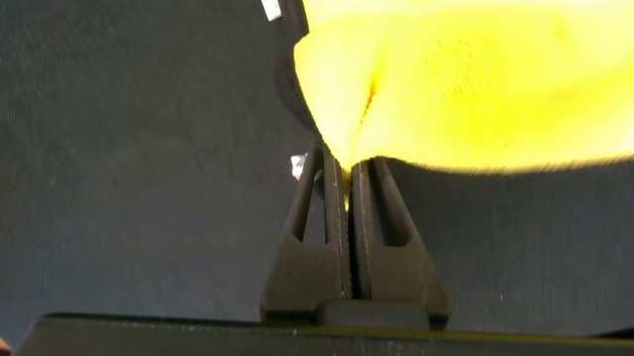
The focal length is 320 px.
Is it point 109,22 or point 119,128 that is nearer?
point 109,22

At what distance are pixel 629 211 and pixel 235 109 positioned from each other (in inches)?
11.28

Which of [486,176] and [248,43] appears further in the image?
[486,176]

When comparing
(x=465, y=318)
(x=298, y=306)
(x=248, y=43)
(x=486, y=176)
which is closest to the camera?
(x=298, y=306)

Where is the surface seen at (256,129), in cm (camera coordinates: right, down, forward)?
(-3.8, -3.3, 22.2)

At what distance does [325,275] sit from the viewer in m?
0.08

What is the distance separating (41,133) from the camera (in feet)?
0.77

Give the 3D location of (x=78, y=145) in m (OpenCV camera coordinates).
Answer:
(-0.173, -0.023, 0.236)

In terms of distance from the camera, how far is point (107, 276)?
28.0 centimetres

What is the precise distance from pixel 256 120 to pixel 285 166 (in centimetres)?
3.9

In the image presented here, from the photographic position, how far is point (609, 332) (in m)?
0.27

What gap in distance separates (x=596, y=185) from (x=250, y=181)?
0.802 ft

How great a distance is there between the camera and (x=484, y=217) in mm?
235

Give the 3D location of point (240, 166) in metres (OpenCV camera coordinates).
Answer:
(-0.051, -0.007, 0.233)

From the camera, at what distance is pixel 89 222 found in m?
0.26

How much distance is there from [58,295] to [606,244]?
460 mm

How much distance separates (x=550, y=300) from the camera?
10.15 inches

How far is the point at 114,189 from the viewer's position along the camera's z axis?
247mm

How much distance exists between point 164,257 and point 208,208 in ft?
0.21

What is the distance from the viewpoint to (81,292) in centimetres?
28.9

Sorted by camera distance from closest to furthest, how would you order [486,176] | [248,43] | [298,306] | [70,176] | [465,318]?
[298,306] < [248,43] < [486,176] < [70,176] < [465,318]

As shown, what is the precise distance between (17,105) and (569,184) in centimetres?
39.7
